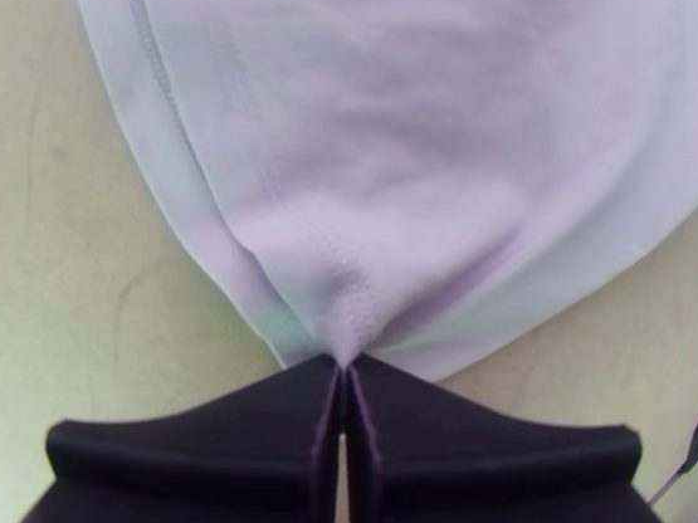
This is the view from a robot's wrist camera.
Tell me if the spot at column 292, row 358 is nearer to the camera than 23 cm. -> Yep
Identify whichever of the spot at column 587, row 380 and the shirt at column 396, row 127 lies farther from the camera. -> Looks like the spot at column 587, row 380.
Give me the depth of the spot at column 10, row 264. A rough figure will do. -> That's 9 cm.
How far from the camera would you say the spot at column 432, row 159 is? A rough figure will do. -> 12 cm.
how far away is the shirt at column 396, row 127 from the spot at column 483, row 94
A rough figure will do. -> Estimated: 3 cm.
How far is the spot at column 391, row 302 from me, looking through this camera? A rough figure will do. -> Somewhere near 11 cm.
